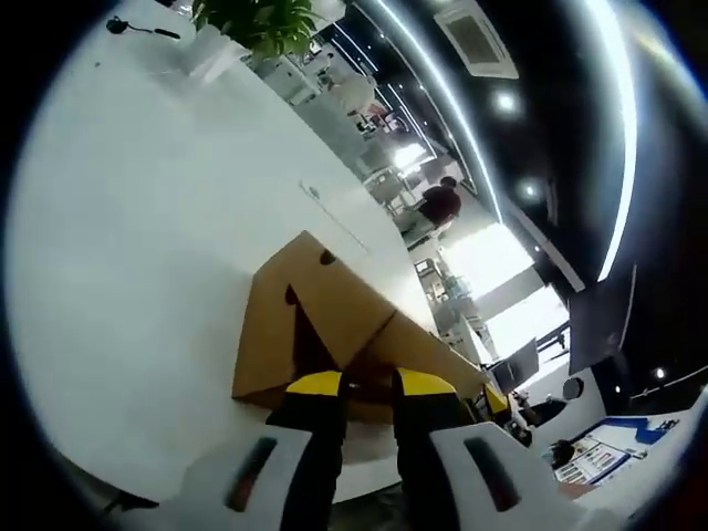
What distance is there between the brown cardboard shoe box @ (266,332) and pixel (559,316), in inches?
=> About 201.2 inches
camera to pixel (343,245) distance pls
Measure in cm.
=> About 54.6 centimetres
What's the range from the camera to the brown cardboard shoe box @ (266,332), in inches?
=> About 6.9 inches
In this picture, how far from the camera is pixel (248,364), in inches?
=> About 6.7 inches
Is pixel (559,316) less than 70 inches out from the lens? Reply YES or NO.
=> NO
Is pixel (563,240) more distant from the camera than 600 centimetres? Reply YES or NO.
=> NO
